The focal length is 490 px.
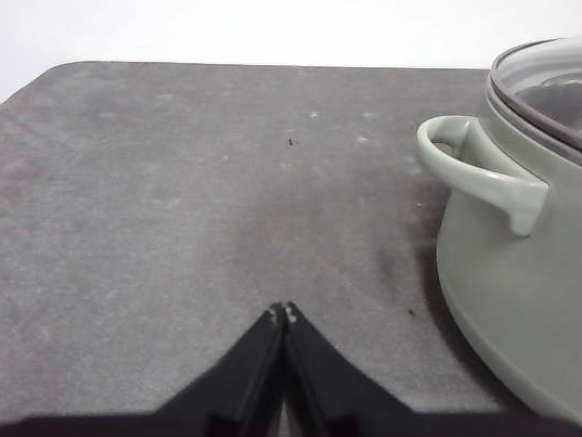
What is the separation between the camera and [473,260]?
241mm

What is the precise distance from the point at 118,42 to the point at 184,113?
24.6 cm

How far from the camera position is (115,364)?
0.263m

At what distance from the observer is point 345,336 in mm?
285

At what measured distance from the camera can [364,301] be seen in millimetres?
310

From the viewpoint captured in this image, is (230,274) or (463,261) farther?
(230,274)

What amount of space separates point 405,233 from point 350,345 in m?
0.124

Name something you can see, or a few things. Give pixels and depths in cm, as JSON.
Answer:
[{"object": "steamer", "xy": [534, 284], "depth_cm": 20.4}]

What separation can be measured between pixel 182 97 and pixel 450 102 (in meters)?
0.337

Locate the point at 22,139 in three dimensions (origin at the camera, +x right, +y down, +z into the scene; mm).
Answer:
(-275, -81, 502)

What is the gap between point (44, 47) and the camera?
28.75 inches

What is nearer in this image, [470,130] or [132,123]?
[470,130]

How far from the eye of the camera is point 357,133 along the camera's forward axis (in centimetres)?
53.6

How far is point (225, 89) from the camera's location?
2.132 ft

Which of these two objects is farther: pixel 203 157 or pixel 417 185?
pixel 203 157

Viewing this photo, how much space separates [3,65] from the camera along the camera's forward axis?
0.743 meters

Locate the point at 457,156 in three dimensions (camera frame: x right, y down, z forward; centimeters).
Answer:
(8.5, -3.1, 25.2)

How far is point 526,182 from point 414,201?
0.731 ft
